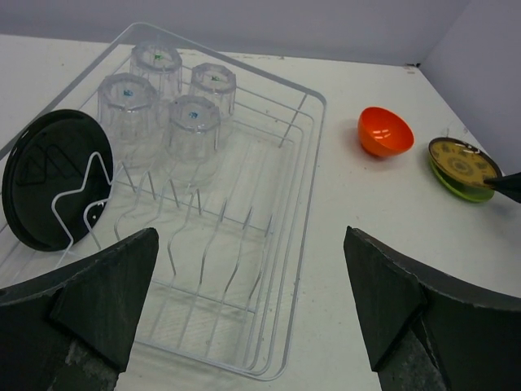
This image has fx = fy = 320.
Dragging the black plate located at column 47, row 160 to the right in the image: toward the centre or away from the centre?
Toward the centre
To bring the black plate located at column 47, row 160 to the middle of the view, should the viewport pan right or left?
Left
